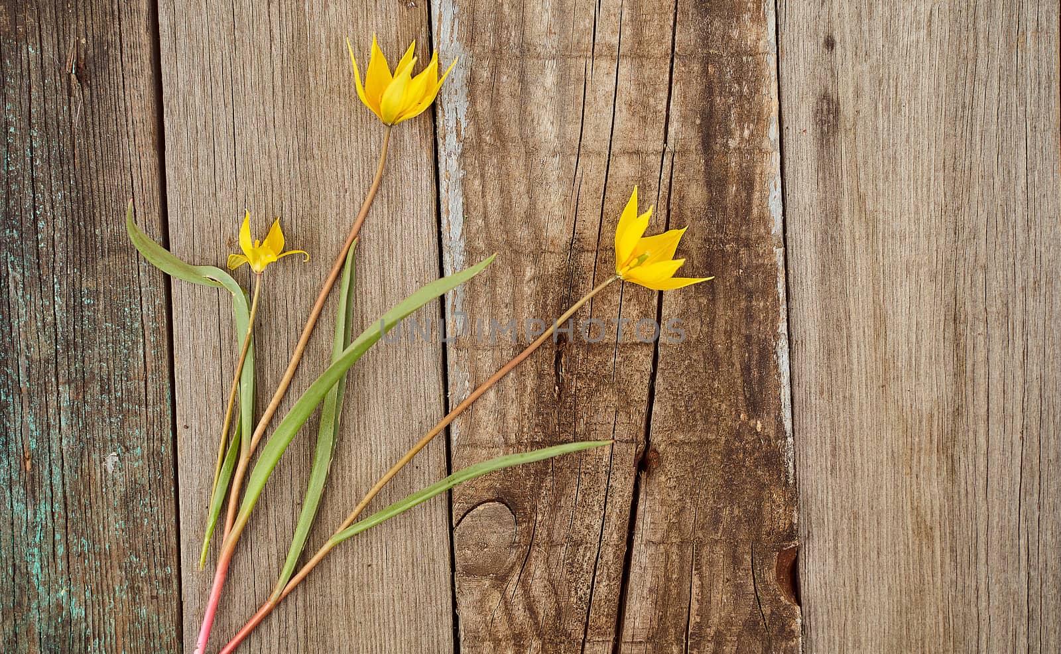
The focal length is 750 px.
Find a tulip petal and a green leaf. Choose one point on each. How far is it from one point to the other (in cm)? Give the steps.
Tulip petal: pixel (674, 282), depth: about 27.9 cm
Green leaf: pixel (240, 321), depth: about 29.6 cm
Gap across the image: about 17.0 cm
Depth gap = 29.6 - 27.9 = 1.7 cm
Total distance = sqrt(gap across the image^2 + depth gap^2) = sqrt(17.0^2 + 1.7^2) = 17.1 cm
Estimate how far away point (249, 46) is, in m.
0.312
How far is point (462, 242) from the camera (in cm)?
31.5
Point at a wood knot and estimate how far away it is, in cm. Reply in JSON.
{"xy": [485, 539], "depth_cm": 31.3}
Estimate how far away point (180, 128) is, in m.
0.311
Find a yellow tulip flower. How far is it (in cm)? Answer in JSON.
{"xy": [397, 86], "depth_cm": 27.7}
